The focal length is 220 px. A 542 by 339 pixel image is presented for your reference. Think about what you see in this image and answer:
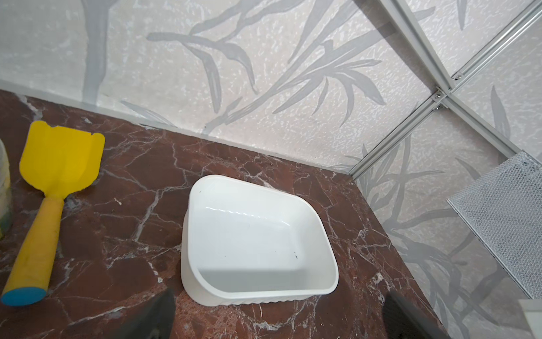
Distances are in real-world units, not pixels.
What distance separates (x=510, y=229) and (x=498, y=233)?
0.024 metres

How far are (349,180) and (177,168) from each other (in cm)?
59.7

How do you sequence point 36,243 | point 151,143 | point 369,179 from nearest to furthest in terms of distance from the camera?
point 36,243
point 151,143
point 369,179

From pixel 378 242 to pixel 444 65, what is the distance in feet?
1.662

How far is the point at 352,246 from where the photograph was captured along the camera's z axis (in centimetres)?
54.4

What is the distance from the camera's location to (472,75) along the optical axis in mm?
641

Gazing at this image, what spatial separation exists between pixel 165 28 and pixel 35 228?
0.296 m

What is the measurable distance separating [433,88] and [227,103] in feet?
2.137

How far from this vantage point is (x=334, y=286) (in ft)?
1.088

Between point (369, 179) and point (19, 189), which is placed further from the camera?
point (369, 179)

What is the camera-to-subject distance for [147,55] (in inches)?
14.63

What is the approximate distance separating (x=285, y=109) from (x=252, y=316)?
415 millimetres

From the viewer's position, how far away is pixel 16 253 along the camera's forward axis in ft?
0.708

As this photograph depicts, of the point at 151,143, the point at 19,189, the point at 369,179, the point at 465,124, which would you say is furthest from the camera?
the point at 369,179

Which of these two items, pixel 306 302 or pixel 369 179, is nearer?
pixel 306 302

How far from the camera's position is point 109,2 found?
0.312 meters

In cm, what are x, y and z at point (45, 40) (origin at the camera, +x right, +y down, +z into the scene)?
(-30.7, -16.5, 31.9)

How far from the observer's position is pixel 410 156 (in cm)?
75.1

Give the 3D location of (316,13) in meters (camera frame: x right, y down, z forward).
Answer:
(0.083, -0.266, 0.412)

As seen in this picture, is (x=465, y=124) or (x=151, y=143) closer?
(x=151, y=143)

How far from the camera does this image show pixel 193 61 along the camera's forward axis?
0.402 metres

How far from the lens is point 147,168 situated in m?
0.356

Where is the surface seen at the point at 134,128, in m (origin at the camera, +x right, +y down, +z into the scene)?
(-0.233, -0.066, 0.391)
